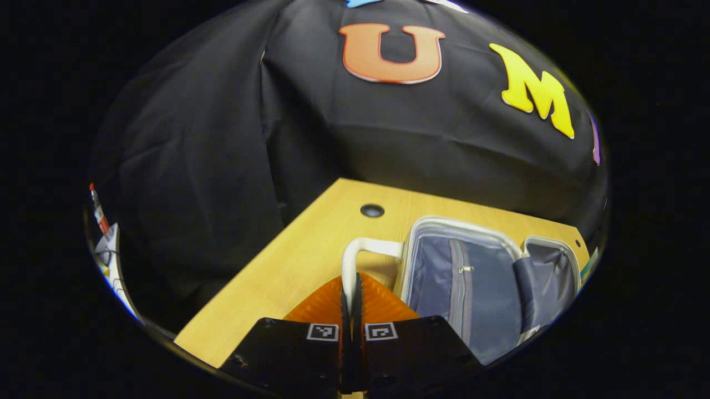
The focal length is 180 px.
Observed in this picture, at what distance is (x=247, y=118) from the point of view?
15.23 inches

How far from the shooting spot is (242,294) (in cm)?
16.1

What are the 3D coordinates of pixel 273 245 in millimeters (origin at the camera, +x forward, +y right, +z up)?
(249, -125, -77)

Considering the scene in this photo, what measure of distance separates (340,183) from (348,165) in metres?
0.070

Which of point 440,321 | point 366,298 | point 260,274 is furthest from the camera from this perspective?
point 260,274

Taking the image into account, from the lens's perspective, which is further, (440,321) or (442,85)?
(442,85)

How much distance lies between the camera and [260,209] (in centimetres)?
51.7

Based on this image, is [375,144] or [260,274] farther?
[375,144]

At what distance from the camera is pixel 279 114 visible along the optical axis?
1.432 ft

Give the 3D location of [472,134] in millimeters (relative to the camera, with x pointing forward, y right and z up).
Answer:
(344, 299, 193)

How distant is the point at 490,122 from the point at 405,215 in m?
0.358

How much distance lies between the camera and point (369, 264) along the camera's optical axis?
0.751 ft

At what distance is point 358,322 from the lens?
7.4 centimetres

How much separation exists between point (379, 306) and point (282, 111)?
0.560 meters

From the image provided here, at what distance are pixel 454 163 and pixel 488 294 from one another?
1.197ft

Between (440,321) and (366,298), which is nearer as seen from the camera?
(440,321)

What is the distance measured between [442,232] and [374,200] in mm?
204

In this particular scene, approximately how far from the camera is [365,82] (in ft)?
1.179

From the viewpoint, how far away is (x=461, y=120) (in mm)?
337

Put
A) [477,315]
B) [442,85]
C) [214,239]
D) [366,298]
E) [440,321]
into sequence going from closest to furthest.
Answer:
1. [440,321]
2. [366,298]
3. [477,315]
4. [442,85]
5. [214,239]

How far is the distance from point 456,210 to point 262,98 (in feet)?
2.145

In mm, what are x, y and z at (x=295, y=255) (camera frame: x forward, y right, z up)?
(239, -85, -88)

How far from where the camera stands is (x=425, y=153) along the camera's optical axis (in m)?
0.411
